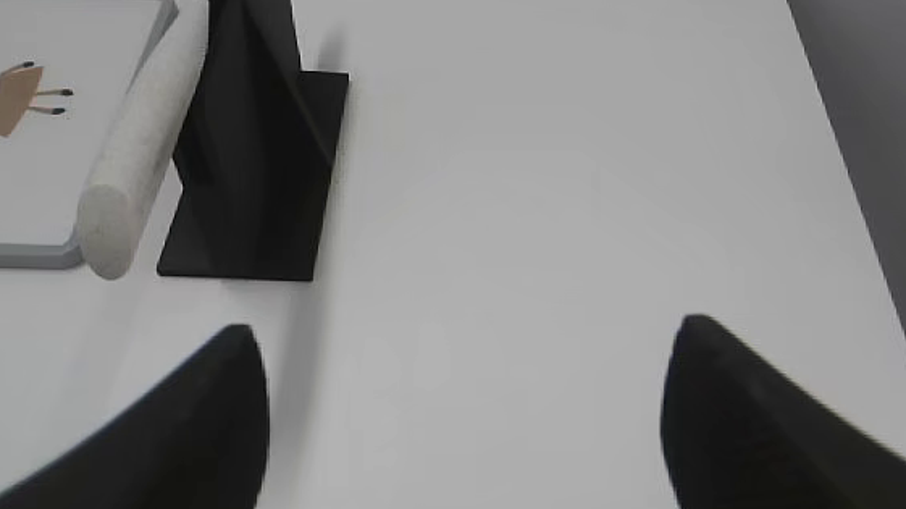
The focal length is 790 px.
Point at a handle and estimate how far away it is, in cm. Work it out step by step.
Position in the image: (141, 143)
Endpoints: (116, 122), (175, 144)
Span in pixels = sqrt((175 - 116)^2 + (144 - 122)^2) = 63 px
Real span: about 2.1 cm
Depth = focal length * real span / span in pixels = 790 * 2.1 / 63 = 26.3 cm
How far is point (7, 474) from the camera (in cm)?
33.7
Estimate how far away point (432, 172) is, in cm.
45.1
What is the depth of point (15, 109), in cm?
45.8
